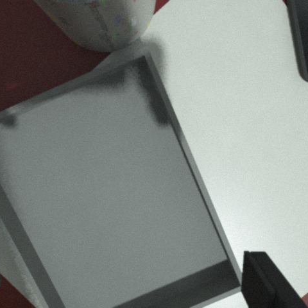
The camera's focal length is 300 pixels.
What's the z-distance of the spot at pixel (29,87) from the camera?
22.5cm
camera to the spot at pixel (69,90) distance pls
20.9cm
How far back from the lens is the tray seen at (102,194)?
23.5cm
